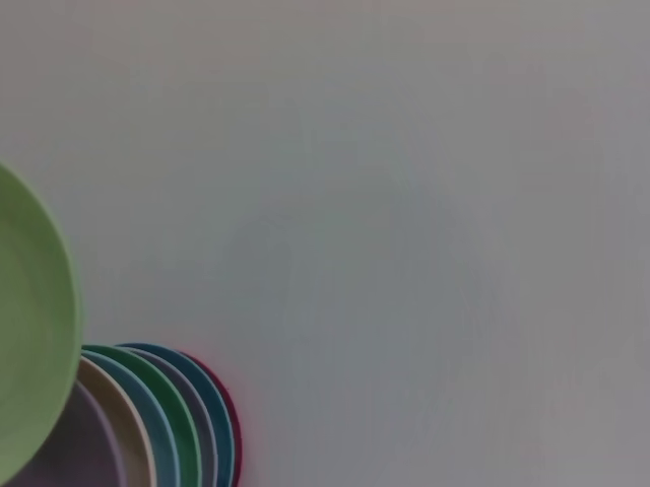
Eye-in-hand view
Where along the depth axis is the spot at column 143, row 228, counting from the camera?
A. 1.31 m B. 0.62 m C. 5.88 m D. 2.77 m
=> B
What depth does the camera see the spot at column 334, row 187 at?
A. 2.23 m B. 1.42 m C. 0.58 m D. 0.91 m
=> C
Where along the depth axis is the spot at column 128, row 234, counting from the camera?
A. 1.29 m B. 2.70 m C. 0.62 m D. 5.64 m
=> C
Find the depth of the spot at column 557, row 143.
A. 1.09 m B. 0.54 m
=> B
